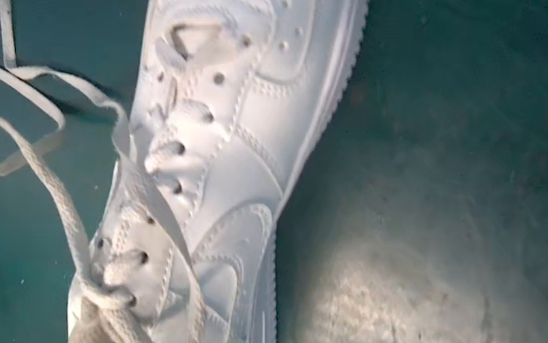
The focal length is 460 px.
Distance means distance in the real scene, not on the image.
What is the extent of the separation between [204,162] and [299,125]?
41mm

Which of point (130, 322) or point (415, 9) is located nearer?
point (130, 322)

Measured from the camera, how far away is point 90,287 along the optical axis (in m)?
0.148

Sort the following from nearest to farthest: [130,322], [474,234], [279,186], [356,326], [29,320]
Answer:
[130,322] → [279,186] → [474,234] → [356,326] → [29,320]

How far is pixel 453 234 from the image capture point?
0.682 feet

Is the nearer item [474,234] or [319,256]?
[474,234]

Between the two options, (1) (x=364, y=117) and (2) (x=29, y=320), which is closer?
(1) (x=364, y=117)

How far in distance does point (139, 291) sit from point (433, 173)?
12.6 cm

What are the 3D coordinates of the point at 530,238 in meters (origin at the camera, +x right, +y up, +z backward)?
(0.091, -0.024, -0.198)

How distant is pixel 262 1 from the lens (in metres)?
0.154

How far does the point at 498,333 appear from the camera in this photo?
0.208 meters

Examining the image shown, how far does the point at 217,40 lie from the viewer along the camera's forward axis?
0.150 meters

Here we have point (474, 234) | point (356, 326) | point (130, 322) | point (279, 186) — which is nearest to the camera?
point (130, 322)

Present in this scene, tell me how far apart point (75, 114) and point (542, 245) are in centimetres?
24.9

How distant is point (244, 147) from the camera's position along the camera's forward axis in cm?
16.5

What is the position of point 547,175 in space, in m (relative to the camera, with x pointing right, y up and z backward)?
(0.093, -0.002, -0.193)

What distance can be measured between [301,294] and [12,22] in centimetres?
25.7

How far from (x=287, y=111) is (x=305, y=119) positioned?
1.3cm

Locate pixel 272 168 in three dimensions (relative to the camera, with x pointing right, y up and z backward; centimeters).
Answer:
(-0.2, 0.1, -17.5)

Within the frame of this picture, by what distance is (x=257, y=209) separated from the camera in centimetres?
17.4

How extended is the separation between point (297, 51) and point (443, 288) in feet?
0.376

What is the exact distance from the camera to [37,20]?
28.3 centimetres

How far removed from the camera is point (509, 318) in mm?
205
